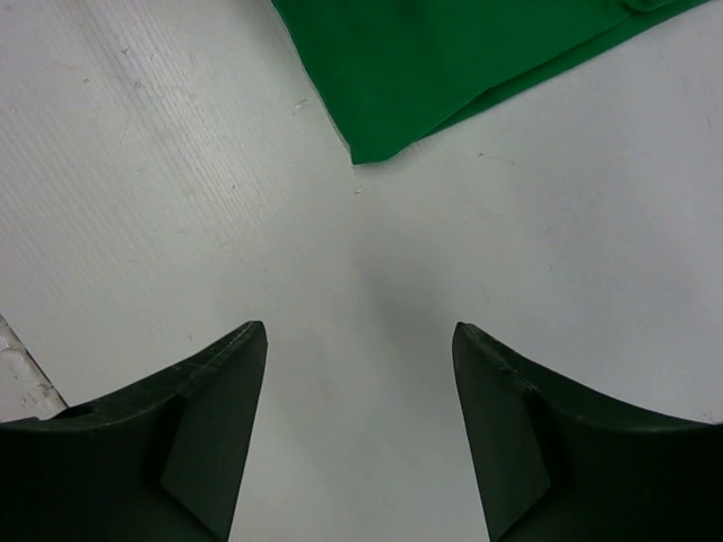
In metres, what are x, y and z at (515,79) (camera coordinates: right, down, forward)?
(0.080, -0.096, 0.225)

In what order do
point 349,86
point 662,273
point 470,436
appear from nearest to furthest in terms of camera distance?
1. point 470,436
2. point 349,86
3. point 662,273

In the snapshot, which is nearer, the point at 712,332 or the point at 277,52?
the point at 277,52

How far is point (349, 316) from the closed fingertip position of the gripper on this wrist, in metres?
0.107

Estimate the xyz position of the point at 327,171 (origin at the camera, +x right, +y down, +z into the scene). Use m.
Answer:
(-0.016, -0.052, 0.237)

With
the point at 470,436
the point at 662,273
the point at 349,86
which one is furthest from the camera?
the point at 662,273

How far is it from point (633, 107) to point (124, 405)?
261 mm

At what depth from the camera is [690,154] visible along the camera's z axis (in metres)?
0.234

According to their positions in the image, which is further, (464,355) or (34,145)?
(34,145)

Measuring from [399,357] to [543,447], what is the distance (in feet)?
0.618

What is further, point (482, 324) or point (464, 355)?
point (482, 324)

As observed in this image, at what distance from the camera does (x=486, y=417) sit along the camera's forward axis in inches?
4.27

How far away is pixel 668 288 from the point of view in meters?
0.251

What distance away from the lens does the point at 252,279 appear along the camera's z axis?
25.1cm

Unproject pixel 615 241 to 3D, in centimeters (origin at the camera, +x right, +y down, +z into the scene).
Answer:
(14.3, -1.6, 24.5)

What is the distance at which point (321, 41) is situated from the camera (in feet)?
0.709

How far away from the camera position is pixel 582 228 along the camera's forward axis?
0.799 feet

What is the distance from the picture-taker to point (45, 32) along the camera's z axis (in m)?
0.222

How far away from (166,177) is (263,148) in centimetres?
5.5

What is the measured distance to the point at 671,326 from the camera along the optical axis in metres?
0.256

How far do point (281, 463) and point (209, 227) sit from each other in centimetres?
15.3

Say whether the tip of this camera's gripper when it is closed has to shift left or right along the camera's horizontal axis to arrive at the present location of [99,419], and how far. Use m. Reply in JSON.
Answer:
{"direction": "left", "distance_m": 0.040}

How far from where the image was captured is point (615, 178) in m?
0.237

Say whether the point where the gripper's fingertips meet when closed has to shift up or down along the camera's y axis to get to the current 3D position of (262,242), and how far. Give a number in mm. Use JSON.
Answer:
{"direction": "up", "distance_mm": 36}

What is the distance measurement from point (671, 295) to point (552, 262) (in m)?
0.073

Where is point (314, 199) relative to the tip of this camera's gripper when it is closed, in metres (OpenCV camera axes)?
(-0.023, -0.058, 0.092)

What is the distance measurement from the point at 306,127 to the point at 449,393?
17.3cm
